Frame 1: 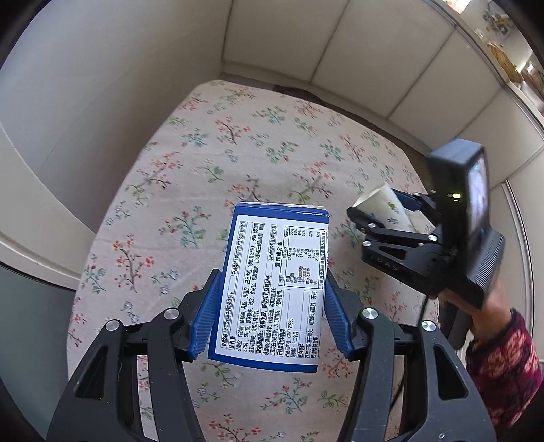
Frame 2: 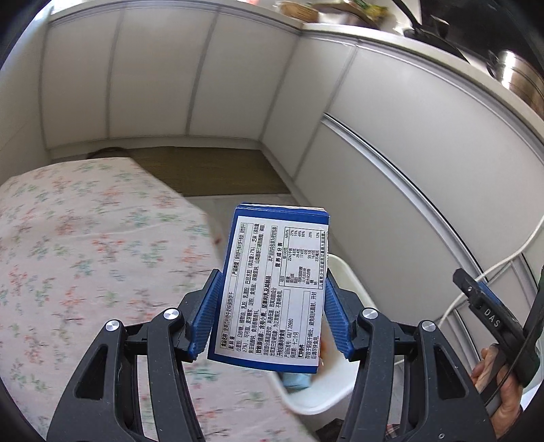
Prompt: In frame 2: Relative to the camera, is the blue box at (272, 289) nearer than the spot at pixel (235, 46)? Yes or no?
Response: Yes.

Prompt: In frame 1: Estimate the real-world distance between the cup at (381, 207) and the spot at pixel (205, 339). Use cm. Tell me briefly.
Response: 19.6 centimeters

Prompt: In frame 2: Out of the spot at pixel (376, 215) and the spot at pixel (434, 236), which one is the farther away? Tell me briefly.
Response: The spot at pixel (376, 215) is further.

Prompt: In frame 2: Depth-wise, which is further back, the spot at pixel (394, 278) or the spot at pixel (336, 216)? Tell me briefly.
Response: The spot at pixel (336, 216), it's more distant.

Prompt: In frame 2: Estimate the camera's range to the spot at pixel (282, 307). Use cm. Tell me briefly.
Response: About 9.8 centimeters from the camera.

